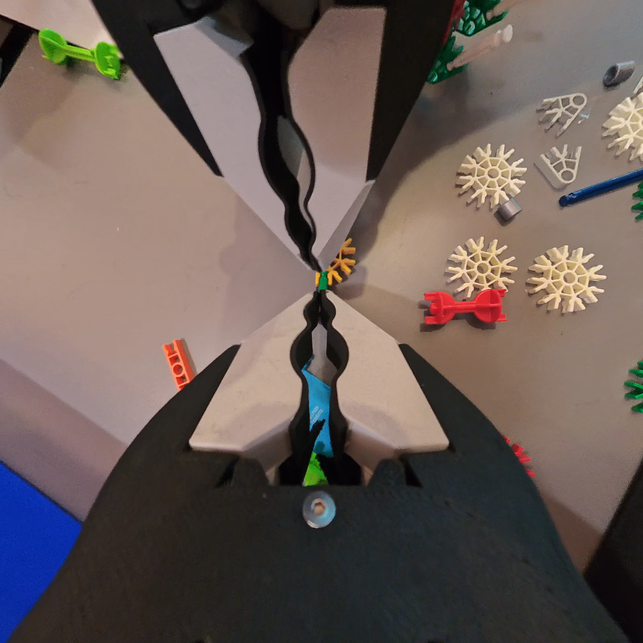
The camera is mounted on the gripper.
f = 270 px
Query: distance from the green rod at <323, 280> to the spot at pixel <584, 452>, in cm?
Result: 17.5 cm
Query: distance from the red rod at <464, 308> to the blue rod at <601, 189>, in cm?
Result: 10.6 cm
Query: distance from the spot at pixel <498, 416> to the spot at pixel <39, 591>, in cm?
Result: 25.3 cm
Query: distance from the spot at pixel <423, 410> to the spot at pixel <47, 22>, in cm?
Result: 36.7 cm
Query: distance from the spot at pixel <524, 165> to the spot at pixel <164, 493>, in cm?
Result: 23.2 cm
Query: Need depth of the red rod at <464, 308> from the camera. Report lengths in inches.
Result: 5.9 in
